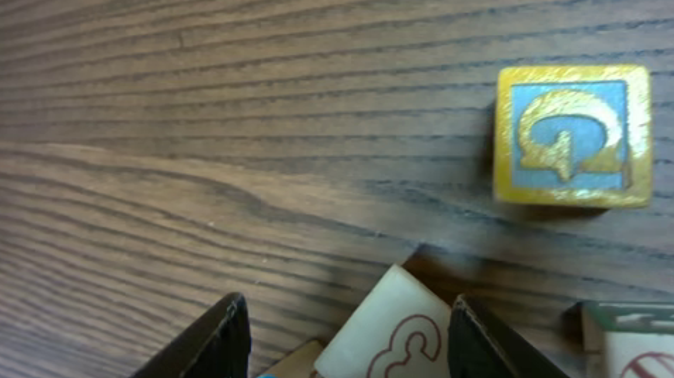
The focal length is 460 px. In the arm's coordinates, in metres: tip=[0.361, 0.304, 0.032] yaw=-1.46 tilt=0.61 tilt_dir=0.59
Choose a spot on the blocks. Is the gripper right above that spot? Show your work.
Blocks: pixel (669, 354)
Where the gripper would land: (357, 310)
Offset right in the image ≈ 0.061 m
Offset up in the image ≈ -0.004 m
Image right, in the arm's axes = (cos(yaw), sin(yaw)) = (cos(-1.46), sin(-1.46)) = (0.111, -0.994)
Image up, in the arm's axes = (-sin(yaw), cos(yaw)) = (0.994, 0.111)
Move = offset right * image right + offset up * image up = 0.061 * (0.111, -0.994) + (-0.004) * (0.994, 0.111) = (0.003, -0.061) m
Goal = tip + move = (0.361, 0.304) + (0.003, -0.061) = (0.364, 0.243) m
Length of the move = sqrt(0.003^2 + (-0.061)^2) = 0.061 m
Lined up (within 0.02 m)? 0.061 >= 0.02, so no
